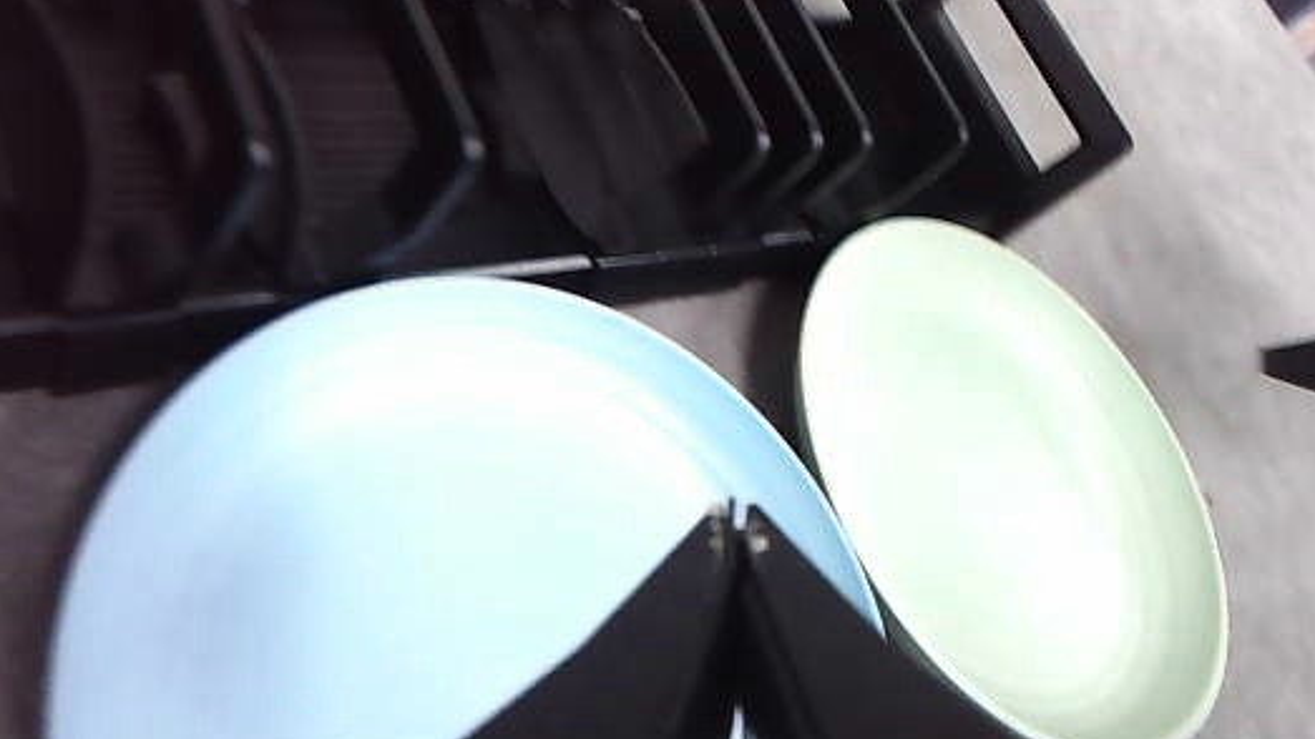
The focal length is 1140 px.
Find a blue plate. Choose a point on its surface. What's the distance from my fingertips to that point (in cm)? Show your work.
Where the fingertips would meet: at (735, 543), depth ≈ 13.3 cm
Blue plate: at (390, 516), depth ≈ 28.2 cm
Forward = object depth - fingertip depth = 28.2 - 13.3 = 14.9 cm
Right of the fingertips ≈ -8.5 cm
Down from the fingertips ≈ 2.3 cm
Distance = √(forward² + right² + down²) = √(14.9² + (-8.5)² + 2.3²) = 17.3 cm
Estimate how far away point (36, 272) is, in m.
0.24
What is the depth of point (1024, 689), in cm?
37.2
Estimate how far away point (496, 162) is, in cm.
34.7
